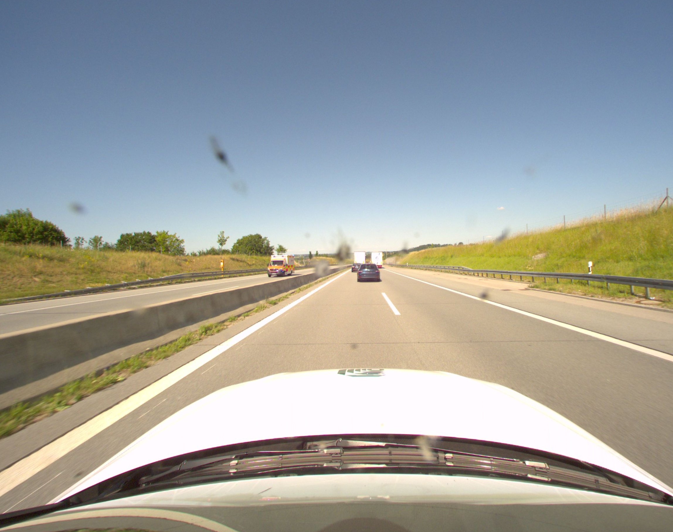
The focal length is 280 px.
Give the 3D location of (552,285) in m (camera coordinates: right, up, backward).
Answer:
(11.45, -1.03, -14.19)

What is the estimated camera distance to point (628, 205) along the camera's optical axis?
17.4 metres

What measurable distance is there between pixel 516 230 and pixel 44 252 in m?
44.2

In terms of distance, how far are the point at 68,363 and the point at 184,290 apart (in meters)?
17.8

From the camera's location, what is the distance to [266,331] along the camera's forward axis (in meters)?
6.57

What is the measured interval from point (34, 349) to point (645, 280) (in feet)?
49.8

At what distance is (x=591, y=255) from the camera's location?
633 inches

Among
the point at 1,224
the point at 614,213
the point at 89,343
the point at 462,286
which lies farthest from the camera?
the point at 1,224

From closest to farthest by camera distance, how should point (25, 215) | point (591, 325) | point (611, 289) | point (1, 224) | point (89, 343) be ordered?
point (89, 343), point (591, 325), point (611, 289), point (1, 224), point (25, 215)

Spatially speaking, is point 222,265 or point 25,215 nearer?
point 222,265

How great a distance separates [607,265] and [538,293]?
14.4 feet

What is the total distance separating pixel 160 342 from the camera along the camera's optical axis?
5.61m

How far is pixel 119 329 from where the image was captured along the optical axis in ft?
16.2

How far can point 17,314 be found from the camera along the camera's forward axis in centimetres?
1140

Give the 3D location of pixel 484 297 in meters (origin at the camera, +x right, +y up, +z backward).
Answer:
(6.15, -1.29, -11.34)

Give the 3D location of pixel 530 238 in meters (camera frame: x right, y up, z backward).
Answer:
(18.66, 2.63, -25.80)

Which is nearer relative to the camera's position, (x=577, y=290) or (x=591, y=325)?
(x=591, y=325)

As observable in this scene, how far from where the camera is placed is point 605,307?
27.3 feet

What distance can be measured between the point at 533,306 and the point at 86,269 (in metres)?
30.8

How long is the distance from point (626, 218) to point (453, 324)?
768 inches

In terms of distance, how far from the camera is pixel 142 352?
4.89m

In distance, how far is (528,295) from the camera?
11.8 meters

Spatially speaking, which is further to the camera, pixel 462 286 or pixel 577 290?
pixel 462 286
